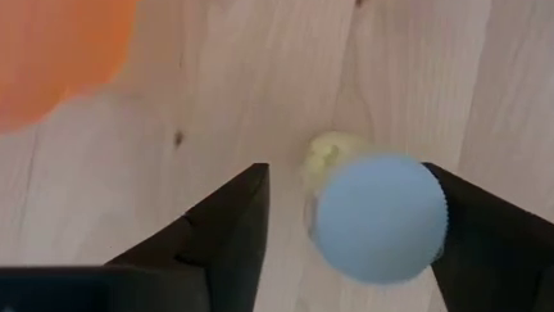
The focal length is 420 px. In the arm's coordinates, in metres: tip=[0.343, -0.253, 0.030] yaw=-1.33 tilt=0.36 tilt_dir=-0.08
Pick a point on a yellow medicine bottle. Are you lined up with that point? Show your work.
Yellow medicine bottle: at (381, 217)
Going straight down, the gripper lands at: (339, 186)
Offset right in the picture ≈ 0.003 m
Offset up in the picture ≈ -0.002 m
Picture right, in the arm's axes = (cos(yaw), sin(yaw)) = (cos(-1.33), sin(-1.33)) = (0.238, -0.971)
Picture up, in the arm's axes = (-sin(yaw), cos(yaw)) = (0.971, 0.238)
Move = offset right × picture right + offset up × picture up = 0.003 × (0.238, -0.971) + (-0.002) × (0.971, 0.238) = (-0.001, -0.003) m
New position = tip + move = (0.343, -0.253) + (-0.001, -0.003) = (0.342, -0.256) m
Distance to move = √((-0.001)² + (-0.003)²) = 0.003 m
Lined up (within 0.02 m)? 0.003 < 0.02, so yes
